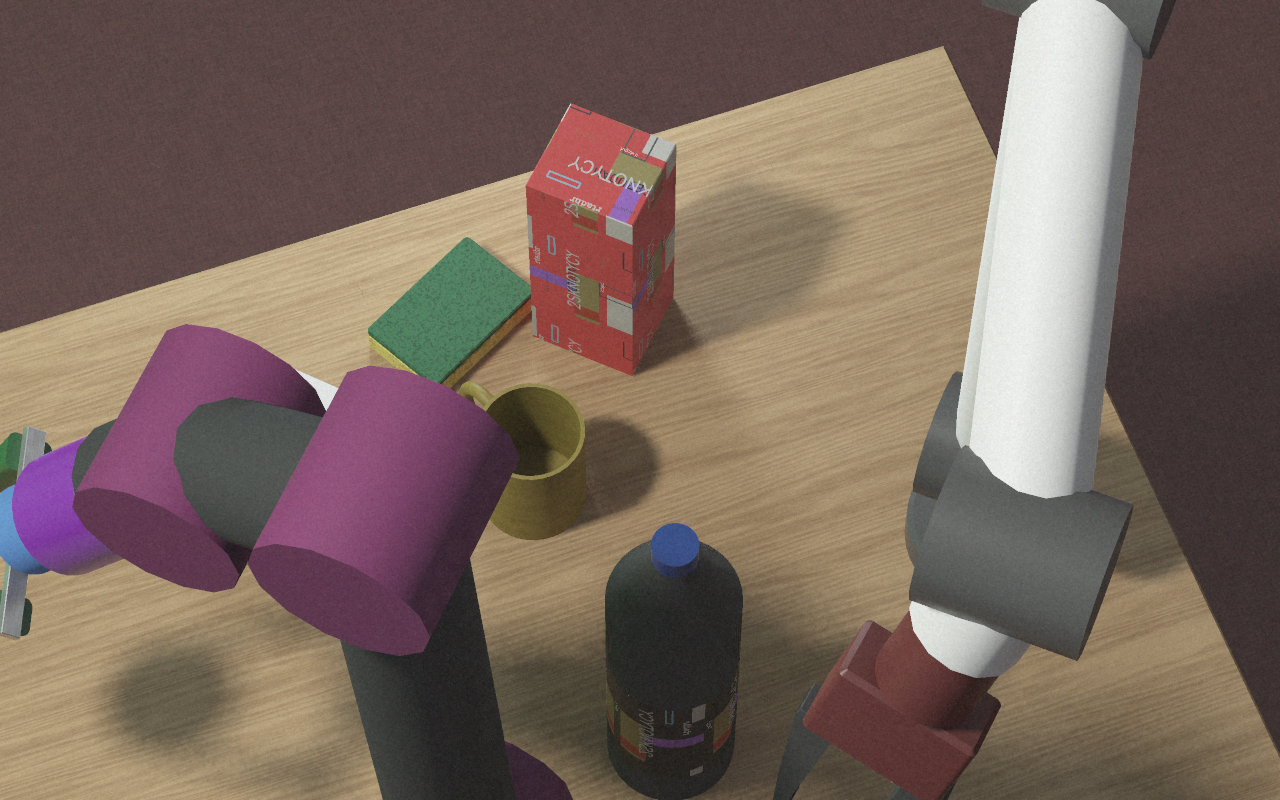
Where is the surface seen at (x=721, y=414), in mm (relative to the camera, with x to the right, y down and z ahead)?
(59, 10, 2719)

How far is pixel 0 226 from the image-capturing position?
3703 millimetres

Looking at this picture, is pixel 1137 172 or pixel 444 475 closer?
pixel 444 475

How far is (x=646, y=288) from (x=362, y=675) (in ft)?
2.140

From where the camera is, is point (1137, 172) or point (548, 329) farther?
point (1137, 172)

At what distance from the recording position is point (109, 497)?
6.834 ft

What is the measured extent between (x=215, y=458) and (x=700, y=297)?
0.781 m

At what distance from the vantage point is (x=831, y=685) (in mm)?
2084

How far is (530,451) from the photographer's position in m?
2.700

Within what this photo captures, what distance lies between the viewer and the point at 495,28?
3.813 metres

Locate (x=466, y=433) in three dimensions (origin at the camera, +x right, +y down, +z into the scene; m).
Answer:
(-0.090, 0.017, 1.945)

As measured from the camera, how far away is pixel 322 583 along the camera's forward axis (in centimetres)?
193.5

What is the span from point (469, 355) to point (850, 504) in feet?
0.968

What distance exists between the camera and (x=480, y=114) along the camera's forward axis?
12.351 feet

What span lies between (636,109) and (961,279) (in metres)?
1.043

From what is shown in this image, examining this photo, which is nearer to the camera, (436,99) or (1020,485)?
(1020,485)

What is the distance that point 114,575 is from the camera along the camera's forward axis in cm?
265.8
